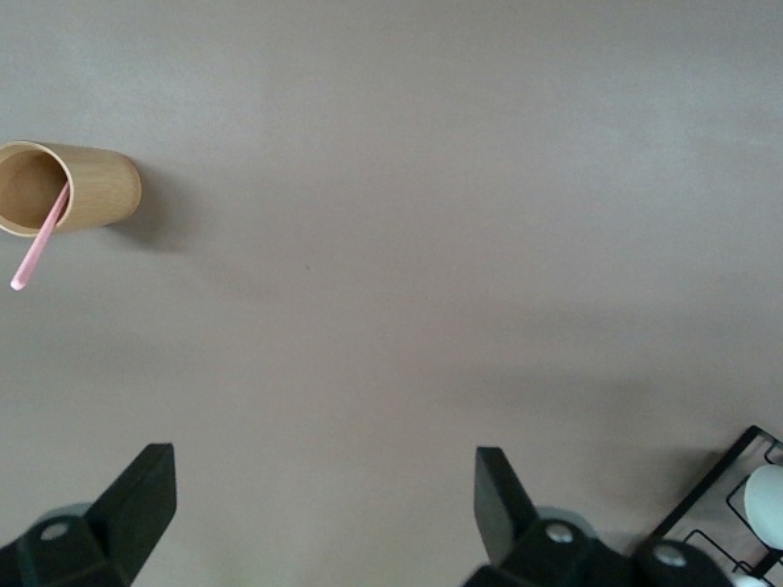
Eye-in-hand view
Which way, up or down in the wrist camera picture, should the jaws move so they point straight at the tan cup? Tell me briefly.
Looks like up.

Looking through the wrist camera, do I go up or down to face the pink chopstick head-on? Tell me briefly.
Needs to go up.

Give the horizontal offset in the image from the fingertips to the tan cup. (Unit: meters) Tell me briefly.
It's 0.301 meters left.

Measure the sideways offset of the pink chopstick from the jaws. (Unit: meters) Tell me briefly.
0.236 meters left, approximately.

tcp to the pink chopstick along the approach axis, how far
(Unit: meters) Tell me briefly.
0.219 meters or so.

